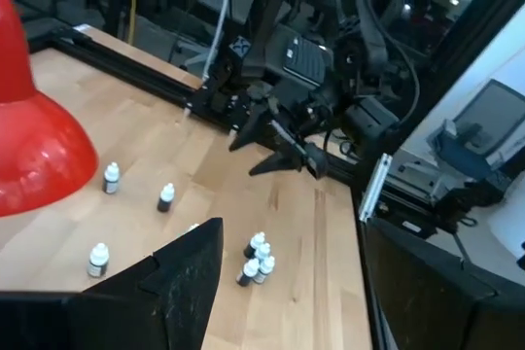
For the TCP to aim directly at the red cone-shaped lamp located at (1, 117), the required in-plane correction is 6.8 inches left and 1.0 inches up.
Moving straight along its axis, the tool tip reaches the level of the red cone-shaped lamp located at (1, 117) after 4.0 inches.
